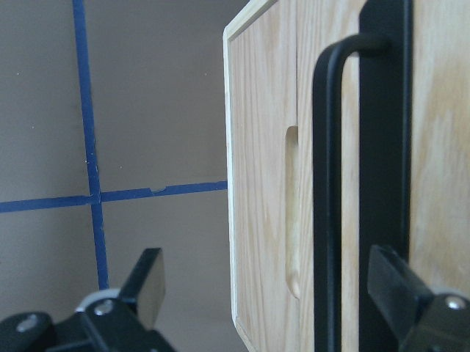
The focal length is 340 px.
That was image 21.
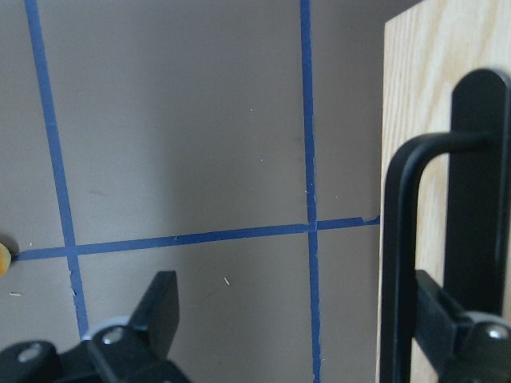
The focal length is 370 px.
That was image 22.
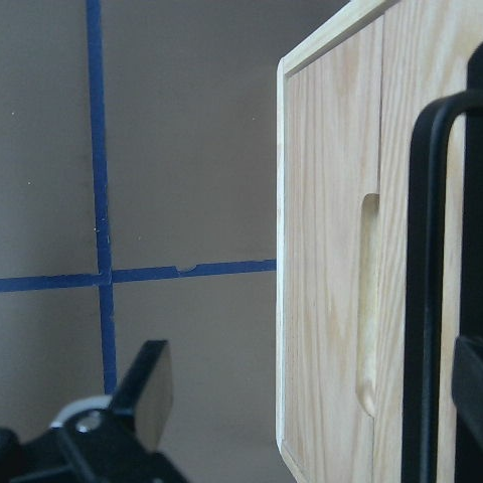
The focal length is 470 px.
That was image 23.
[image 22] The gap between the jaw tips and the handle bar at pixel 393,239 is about 0.05 m.
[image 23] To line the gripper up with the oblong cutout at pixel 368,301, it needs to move 0.04 m right.
